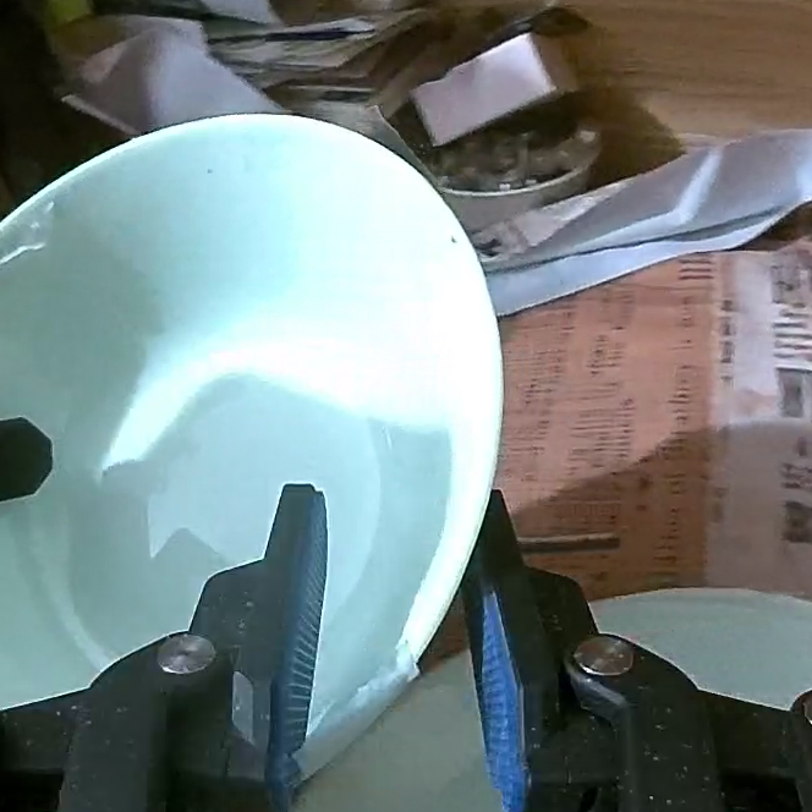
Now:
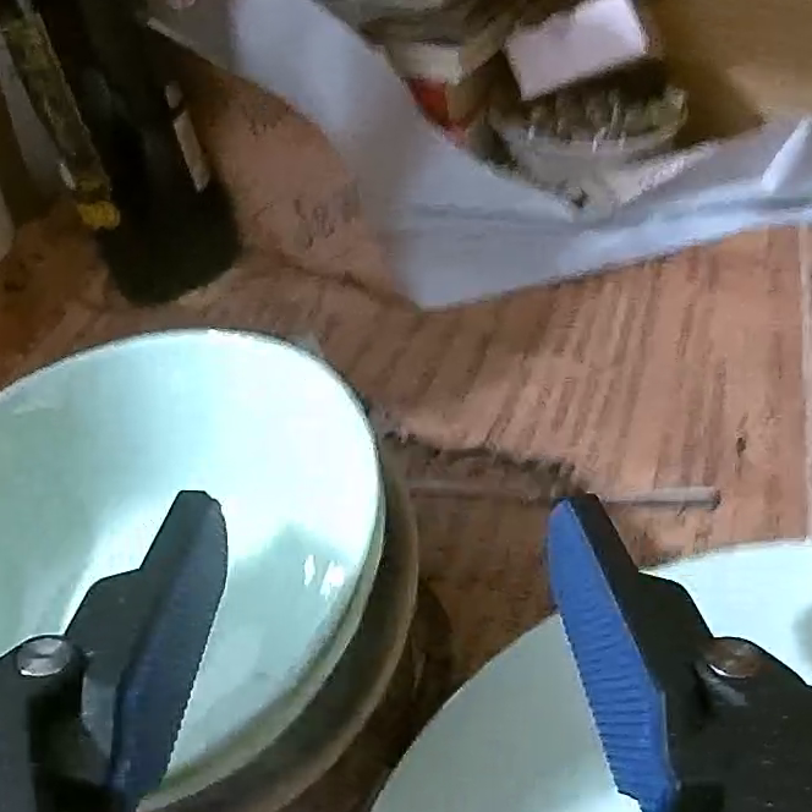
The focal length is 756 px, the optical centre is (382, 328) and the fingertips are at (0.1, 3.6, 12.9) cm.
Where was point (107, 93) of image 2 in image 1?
[31, 167]
